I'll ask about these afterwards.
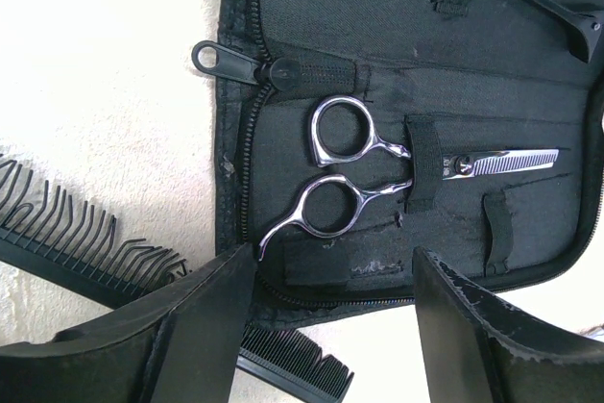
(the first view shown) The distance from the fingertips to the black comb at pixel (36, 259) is nine centimetres.
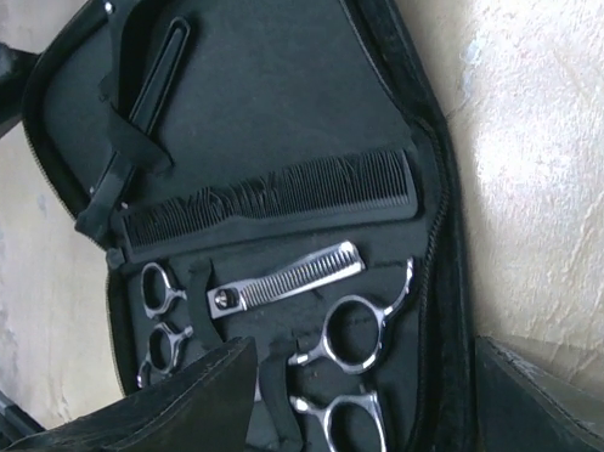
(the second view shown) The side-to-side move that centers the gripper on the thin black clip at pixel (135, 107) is nine centimetres to the left.
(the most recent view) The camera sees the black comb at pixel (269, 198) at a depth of nineteen centimetres.
